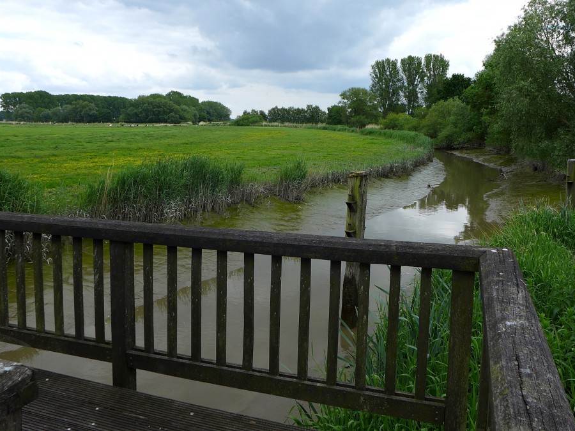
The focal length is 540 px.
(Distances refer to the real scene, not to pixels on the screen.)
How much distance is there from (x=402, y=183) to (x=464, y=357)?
23567 mm

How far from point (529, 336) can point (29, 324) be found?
23.3 ft

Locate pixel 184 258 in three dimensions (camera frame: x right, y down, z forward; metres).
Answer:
(-2.08, 0.88, 10.97)

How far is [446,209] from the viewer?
63.3 feet

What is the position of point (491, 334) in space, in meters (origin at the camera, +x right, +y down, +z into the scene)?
(0.62, 0.36, 1.64)

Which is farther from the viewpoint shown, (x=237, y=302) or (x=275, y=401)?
(x=237, y=302)

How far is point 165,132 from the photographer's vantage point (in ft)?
202

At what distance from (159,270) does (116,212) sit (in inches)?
104

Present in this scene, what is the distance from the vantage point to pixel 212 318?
306 inches

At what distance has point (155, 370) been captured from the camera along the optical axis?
3.13 metres

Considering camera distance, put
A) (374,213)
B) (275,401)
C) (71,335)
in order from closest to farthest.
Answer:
(71,335)
(275,401)
(374,213)

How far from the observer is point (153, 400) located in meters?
3.06

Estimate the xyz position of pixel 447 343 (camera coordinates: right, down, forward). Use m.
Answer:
(1.48, 1.19, 5.01)

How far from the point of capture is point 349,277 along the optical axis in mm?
7545

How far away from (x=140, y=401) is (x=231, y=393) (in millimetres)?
2720

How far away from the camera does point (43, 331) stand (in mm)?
3410

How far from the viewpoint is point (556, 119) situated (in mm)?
24295

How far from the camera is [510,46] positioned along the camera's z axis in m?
23.4

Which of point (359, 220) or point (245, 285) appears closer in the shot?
point (245, 285)

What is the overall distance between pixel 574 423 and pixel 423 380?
64.6 inches

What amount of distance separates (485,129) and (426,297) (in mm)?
50361

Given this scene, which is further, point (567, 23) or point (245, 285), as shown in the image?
point (567, 23)

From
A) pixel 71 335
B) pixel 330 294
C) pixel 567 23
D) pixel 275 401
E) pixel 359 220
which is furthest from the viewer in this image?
pixel 567 23
